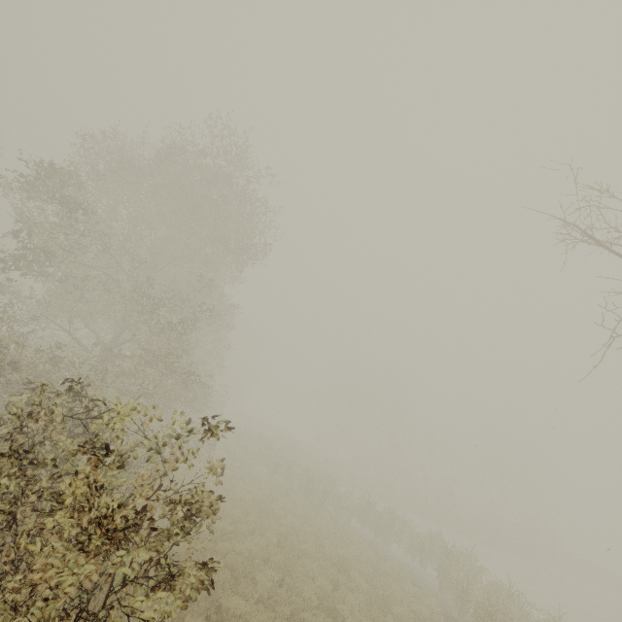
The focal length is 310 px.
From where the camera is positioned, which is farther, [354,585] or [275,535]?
[275,535]

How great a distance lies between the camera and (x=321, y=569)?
35.2ft

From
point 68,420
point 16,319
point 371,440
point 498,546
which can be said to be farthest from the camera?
point 371,440

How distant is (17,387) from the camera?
12477 millimetres

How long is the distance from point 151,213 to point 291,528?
64.9 feet

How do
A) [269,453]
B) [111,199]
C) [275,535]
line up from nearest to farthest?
[275,535]
[111,199]
[269,453]

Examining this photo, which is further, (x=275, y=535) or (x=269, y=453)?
(x=269, y=453)

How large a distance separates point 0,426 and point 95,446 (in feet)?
13.8

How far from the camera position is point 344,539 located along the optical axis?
14.4 meters

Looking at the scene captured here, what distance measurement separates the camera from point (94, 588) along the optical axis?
10.1 feet

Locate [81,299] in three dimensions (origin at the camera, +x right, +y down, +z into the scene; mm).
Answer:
(-11294, -549, 15281)

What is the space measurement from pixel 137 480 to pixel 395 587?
13.2 m

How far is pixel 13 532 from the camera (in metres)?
3.61

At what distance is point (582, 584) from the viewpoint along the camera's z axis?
30578mm

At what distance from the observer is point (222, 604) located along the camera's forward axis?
23.3 ft

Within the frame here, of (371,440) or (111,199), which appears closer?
(111,199)

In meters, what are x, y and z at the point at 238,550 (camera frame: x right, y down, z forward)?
(-2.26, 7.48, 9.71)

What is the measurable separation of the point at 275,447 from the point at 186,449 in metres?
17.4

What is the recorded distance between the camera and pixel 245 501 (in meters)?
13.8

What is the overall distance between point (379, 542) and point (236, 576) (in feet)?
42.2

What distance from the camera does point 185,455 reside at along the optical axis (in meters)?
3.31
